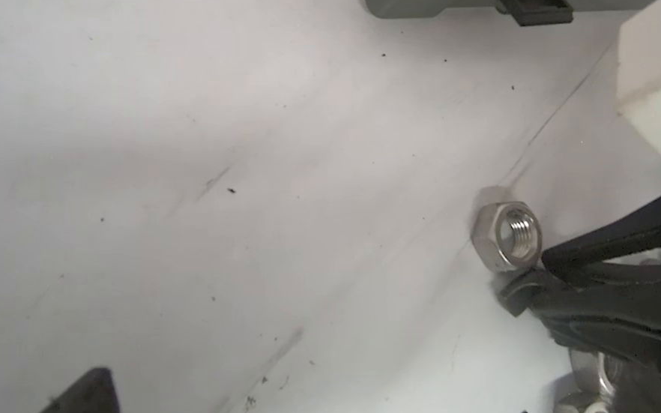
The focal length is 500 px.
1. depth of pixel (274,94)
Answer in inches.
7 inches
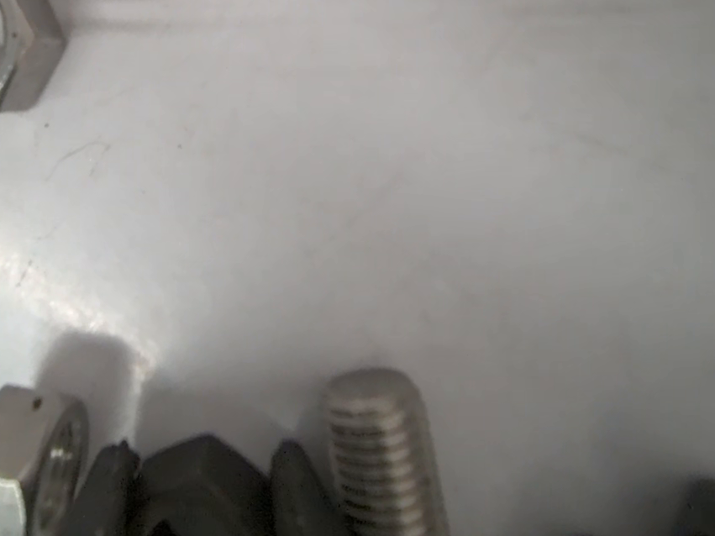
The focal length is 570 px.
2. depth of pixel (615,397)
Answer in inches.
4 inches
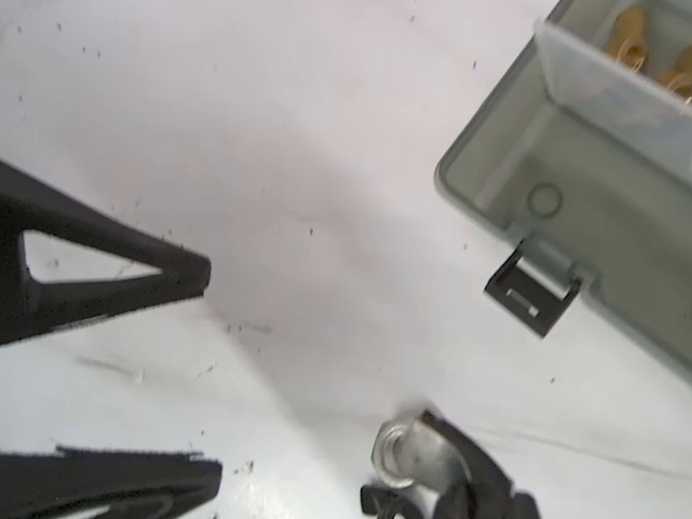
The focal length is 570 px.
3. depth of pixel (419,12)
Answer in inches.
11 inches
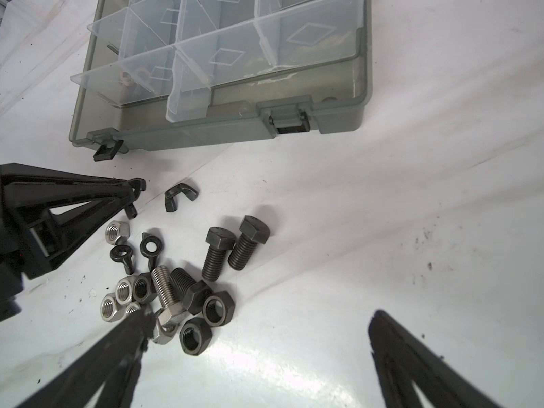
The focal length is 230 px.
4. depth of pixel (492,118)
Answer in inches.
6 inches
